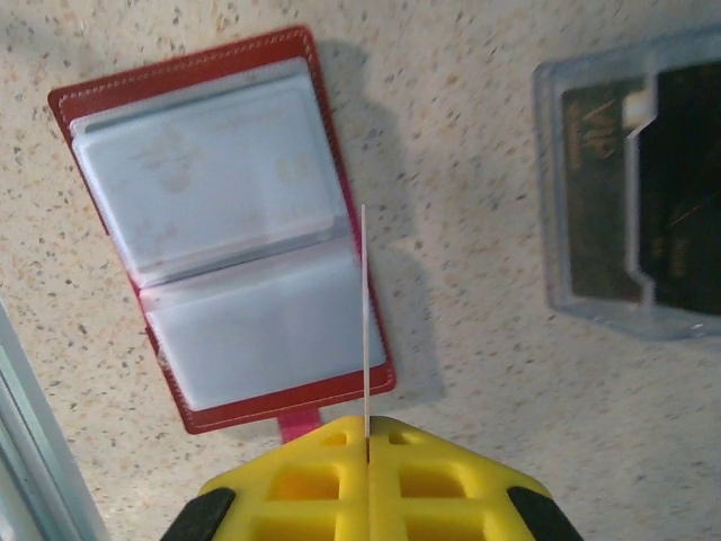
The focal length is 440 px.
Prompt: Say the depth of pixel column 593, row 162.
Response: 17 cm

Prompt: Say whether pixel column 638, row 26 is located less than 32 cm from the camera that shot this. Answer yes or no.
Response: Yes

Prompt: I'd like to know the distance between the card holder at column 231, row 244 and pixel column 419, row 416.
Response: 12 cm

Prompt: How far off is the card holder at column 231, row 244 from whoever took this picture?
Response: 18 cm

Prompt: For pixel column 419, row 416 and pixel column 593, row 104, whose distance to the camera is larger?
Response: Pixel column 419, row 416

